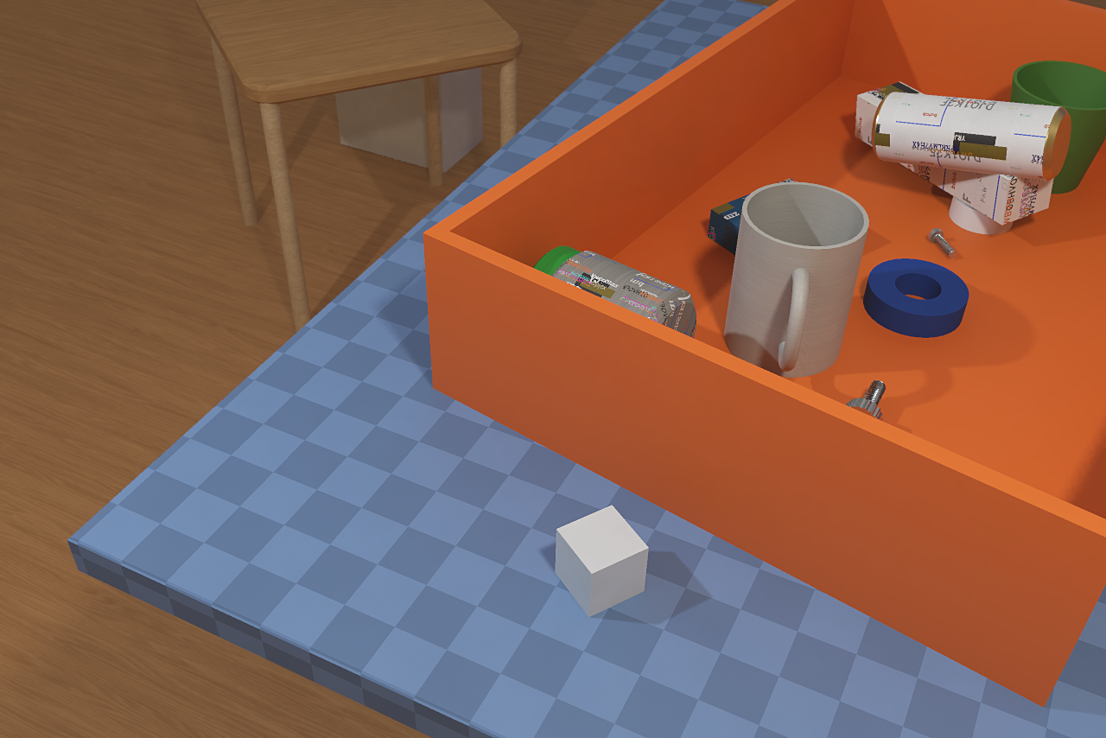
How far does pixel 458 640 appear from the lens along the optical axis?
0.593 m

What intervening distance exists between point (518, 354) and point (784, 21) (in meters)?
0.445

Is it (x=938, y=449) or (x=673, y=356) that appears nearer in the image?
(x=938, y=449)

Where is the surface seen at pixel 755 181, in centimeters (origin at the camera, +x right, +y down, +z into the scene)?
(16.9, -15.7, 95.2)

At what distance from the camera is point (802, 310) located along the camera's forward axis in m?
0.684

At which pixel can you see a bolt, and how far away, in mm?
(941,241), 873 mm

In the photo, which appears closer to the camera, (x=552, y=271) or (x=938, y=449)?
(x=938, y=449)

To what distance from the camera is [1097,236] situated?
89.6cm

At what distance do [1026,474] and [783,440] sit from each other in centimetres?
20.3

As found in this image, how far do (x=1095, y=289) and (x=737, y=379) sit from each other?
0.408 metres

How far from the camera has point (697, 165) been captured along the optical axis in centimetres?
92.1

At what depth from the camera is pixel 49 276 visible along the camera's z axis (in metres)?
2.059

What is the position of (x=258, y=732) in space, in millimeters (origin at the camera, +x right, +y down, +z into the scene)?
(-349, 431, 1356)

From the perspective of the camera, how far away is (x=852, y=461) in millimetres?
561

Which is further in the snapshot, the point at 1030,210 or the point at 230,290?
the point at 230,290

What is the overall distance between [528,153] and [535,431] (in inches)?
14.23

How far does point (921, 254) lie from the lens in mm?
872

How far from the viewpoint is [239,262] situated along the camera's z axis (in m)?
2.104

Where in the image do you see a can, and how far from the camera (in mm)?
(972, 135), 835 mm
